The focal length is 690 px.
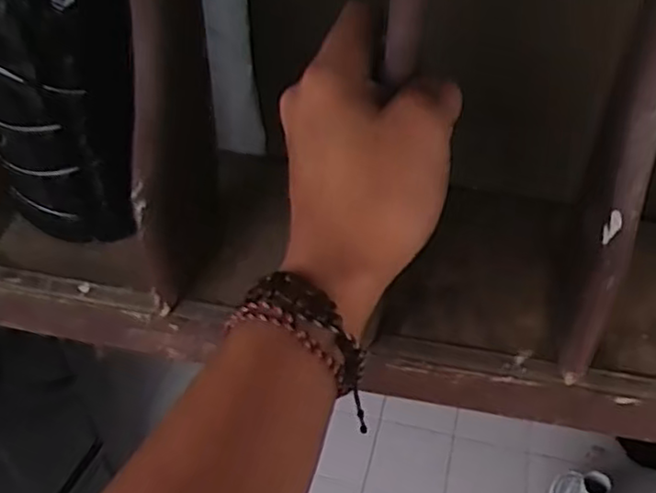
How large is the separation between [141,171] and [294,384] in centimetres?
13.1

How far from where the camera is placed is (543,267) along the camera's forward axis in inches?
14.90

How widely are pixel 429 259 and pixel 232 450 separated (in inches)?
7.41

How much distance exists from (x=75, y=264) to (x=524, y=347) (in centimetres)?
24.2

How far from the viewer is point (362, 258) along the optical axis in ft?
0.83

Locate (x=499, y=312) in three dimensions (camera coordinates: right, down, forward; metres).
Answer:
(0.091, 0.035, 0.354)

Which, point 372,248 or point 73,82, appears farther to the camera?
point 73,82

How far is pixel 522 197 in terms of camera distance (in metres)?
0.42

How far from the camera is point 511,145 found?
1.386 ft

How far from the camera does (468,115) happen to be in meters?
0.42

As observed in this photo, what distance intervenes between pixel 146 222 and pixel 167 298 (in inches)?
2.00

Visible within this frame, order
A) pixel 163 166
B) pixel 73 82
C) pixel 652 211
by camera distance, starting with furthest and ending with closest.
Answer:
1. pixel 652 211
2. pixel 73 82
3. pixel 163 166

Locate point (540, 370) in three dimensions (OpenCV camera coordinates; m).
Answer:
(0.107, 0.062, 0.333)

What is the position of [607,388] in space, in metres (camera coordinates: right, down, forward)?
(0.139, 0.070, 0.327)

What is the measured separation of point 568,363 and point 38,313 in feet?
0.94

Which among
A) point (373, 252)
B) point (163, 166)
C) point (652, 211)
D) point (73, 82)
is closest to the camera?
point (373, 252)

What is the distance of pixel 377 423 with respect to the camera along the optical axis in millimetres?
2470

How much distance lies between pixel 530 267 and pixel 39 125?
10.24 inches

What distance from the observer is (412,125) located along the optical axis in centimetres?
25.8

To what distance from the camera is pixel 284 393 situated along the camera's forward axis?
22.4cm

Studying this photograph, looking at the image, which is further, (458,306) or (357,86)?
(458,306)

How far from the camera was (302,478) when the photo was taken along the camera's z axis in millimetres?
236

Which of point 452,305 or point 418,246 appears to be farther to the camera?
point 452,305
